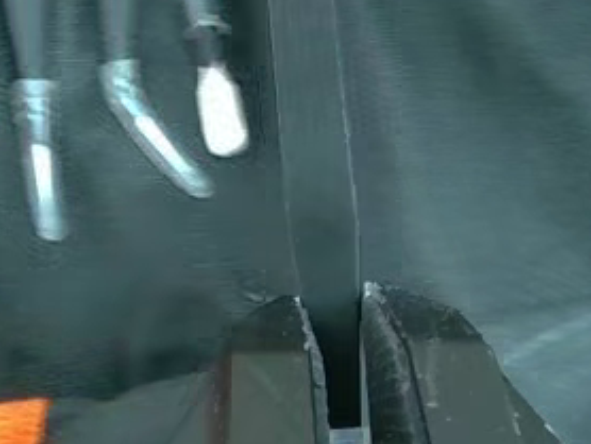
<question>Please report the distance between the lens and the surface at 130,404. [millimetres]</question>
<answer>132 millimetres</answer>
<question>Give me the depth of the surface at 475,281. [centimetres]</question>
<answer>13.8 centimetres</answer>
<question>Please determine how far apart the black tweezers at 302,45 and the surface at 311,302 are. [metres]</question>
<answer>0.032 metres</answer>
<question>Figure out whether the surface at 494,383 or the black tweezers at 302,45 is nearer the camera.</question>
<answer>the surface at 494,383</answer>
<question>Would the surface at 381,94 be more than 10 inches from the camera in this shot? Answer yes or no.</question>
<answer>no</answer>
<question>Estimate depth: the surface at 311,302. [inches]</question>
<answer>3.8 inches</answer>
